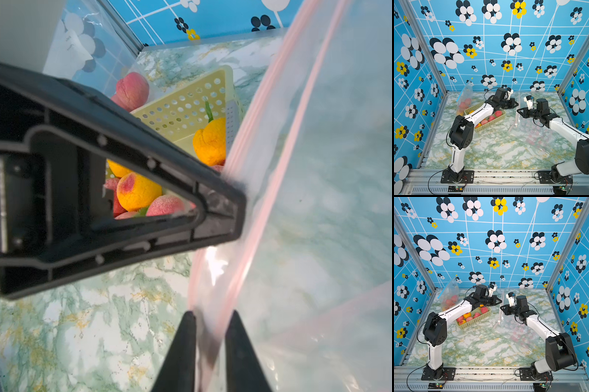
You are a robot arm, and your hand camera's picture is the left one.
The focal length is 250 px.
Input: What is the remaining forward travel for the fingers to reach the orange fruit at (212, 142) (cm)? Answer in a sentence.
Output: Measured along the approach axis, the fingertips are short of the orange fruit at (212, 142) by 24 cm.
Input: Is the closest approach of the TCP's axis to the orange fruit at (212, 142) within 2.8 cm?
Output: Yes
